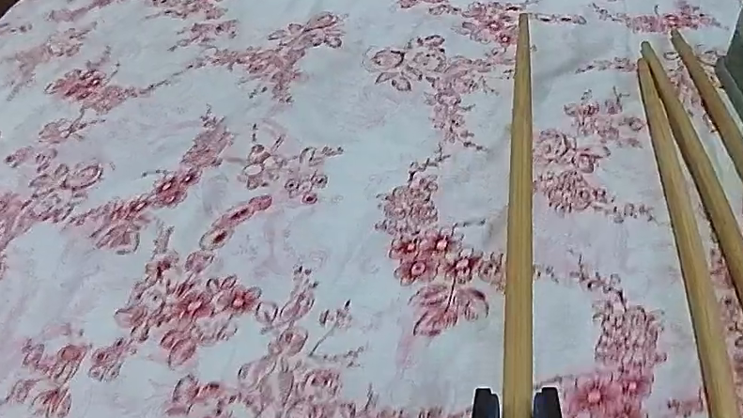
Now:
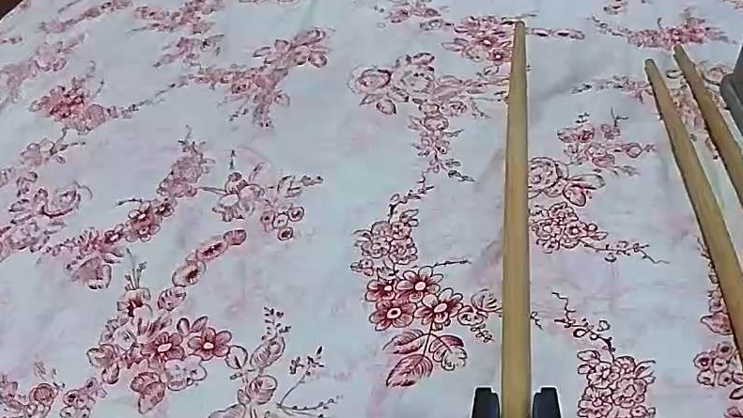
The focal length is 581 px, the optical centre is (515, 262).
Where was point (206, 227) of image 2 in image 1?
[231, 194]
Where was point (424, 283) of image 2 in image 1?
[445, 241]
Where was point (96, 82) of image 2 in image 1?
[112, 65]
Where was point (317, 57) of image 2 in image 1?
[332, 39]
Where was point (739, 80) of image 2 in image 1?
[733, 61]
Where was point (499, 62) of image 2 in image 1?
[506, 44]
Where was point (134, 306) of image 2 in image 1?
[163, 268]
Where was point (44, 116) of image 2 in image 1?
[60, 98]
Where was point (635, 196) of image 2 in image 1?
[639, 165]
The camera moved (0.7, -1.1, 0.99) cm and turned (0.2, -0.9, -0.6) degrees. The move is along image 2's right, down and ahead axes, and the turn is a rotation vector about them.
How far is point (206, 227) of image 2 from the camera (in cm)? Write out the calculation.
Match in image 1: (231, 194)
Lens distortion: too large to triangulate
Estimated depth ~ 15.5 cm
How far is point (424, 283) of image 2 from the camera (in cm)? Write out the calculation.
Match in image 1: (445, 241)
Lens distortion: small
Without the rotation = (445, 241) rotated by (-0.2, 0.9, 0.6) degrees = (454, 242)
Disparity in y = 242 - 283 = -41 px
Pixels from centre = 242 - 262 = -20 px
Depth = (focal length * move down - pixels from centre * move ahead) / disparity = (581 * (-1.1) - (-20) * 0.99) / (-41) = (-639.1 - (-19.8)) / (-41) = -619.3 / (-41) = 15.1 cm
